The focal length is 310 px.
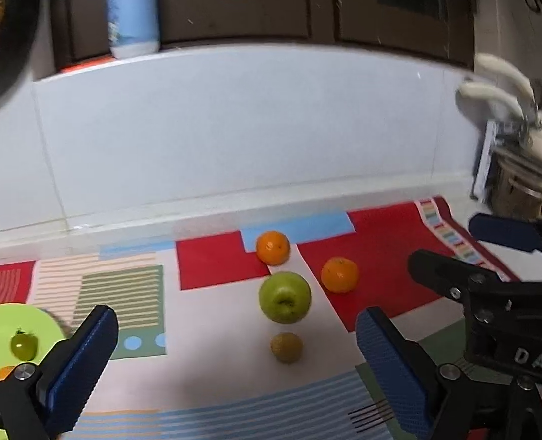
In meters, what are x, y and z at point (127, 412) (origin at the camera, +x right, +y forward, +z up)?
(-0.110, 0.189, -0.155)

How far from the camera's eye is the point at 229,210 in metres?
0.396

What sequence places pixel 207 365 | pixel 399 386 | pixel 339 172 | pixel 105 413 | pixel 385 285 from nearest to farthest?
pixel 399 386 → pixel 105 413 → pixel 207 365 → pixel 385 285 → pixel 339 172

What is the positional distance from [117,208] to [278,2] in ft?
1.191

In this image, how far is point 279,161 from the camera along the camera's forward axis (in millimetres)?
401

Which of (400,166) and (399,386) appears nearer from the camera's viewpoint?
(399,386)

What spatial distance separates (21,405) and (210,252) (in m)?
0.328

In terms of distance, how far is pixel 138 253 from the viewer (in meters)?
0.362

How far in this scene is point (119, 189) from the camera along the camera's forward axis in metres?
0.350

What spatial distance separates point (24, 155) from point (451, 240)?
601mm

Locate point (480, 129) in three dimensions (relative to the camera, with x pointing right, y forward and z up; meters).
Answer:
(0.424, 0.488, 0.179)

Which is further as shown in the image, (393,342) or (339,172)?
(339,172)

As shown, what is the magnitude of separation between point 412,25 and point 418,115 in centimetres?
17.5

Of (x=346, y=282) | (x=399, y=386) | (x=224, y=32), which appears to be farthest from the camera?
(x=224, y=32)

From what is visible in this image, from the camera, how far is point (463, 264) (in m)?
0.118

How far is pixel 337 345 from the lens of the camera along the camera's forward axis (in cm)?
26.1

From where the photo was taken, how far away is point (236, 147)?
0.374 meters

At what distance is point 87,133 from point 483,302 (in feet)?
1.265

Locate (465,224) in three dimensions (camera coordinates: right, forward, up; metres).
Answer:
(0.332, 0.444, -0.007)

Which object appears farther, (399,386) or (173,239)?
(173,239)

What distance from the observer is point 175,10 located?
1.056 feet

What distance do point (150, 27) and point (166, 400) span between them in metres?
0.384

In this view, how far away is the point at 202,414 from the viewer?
0.197 m
